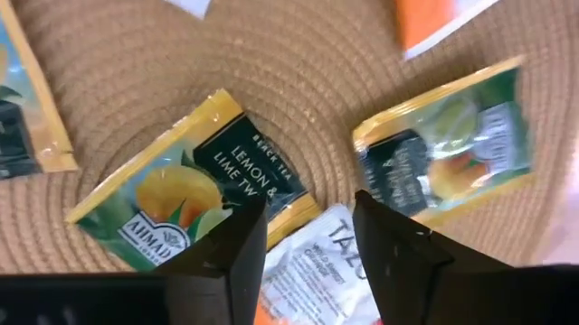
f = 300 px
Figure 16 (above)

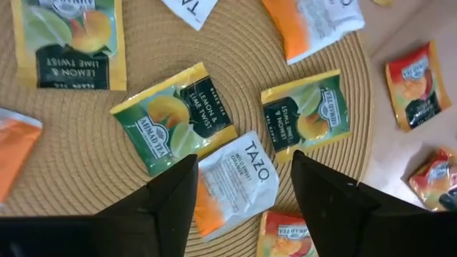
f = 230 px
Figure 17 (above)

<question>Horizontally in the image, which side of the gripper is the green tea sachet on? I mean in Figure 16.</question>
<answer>Right.</answer>
